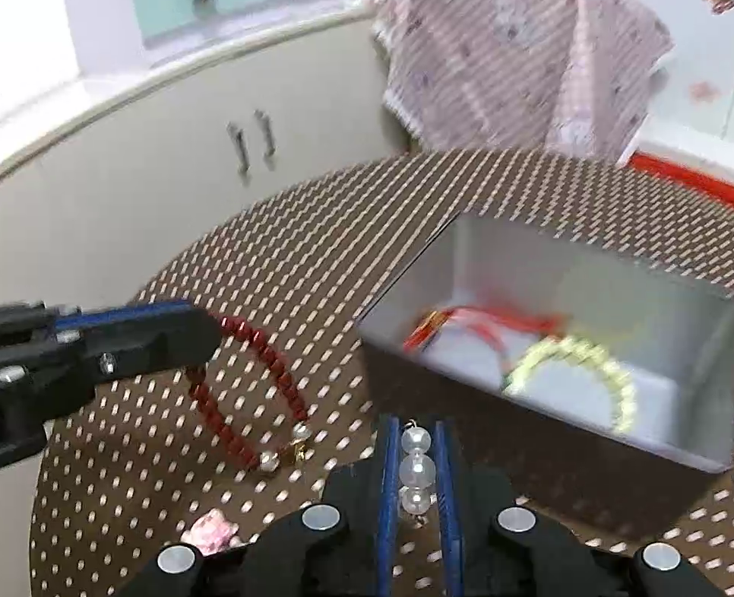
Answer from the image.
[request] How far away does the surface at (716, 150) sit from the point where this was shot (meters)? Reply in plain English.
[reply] The surface at (716, 150) lies at roughly 1.083 meters from the camera.
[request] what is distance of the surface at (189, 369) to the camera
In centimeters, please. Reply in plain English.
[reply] In camera coordinates, the surface at (189, 369) has a depth of 14.3 centimeters.
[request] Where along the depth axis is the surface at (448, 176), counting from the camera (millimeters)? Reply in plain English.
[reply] The distance from the camera to the surface at (448, 176) is 380 millimeters.
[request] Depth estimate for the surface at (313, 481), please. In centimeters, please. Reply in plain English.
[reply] Seen from the camera, the surface at (313, 481) lies at a depth of 19.5 centimeters.
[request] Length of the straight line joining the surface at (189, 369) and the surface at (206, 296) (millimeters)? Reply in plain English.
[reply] The distance of the surface at (189, 369) from the surface at (206, 296) is about 163 millimeters.
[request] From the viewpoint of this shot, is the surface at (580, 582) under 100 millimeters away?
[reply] Yes.
